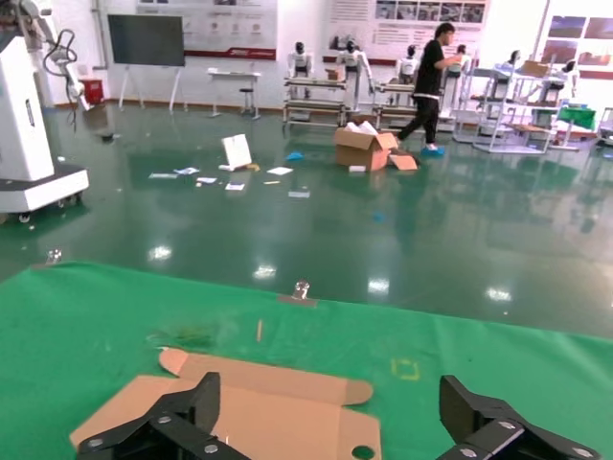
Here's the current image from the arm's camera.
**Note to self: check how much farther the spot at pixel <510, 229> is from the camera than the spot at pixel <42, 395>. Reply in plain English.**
The spot at pixel <510, 229> is more remote from the camera than the spot at pixel <42, 395> by 276.2 cm.

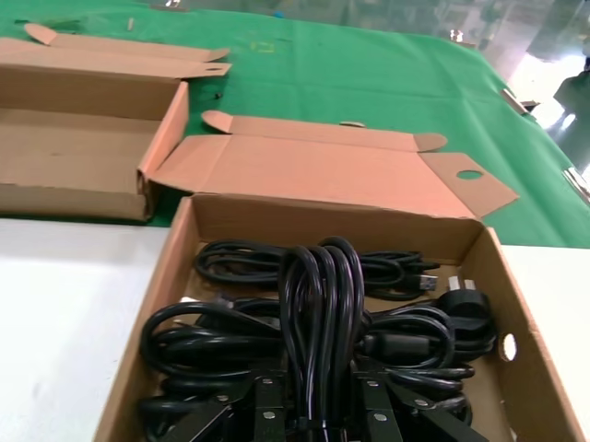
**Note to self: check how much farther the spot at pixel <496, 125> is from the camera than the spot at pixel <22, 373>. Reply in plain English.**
The spot at pixel <496, 125> is more remote from the camera than the spot at pixel <22, 373> by 31.1 cm.

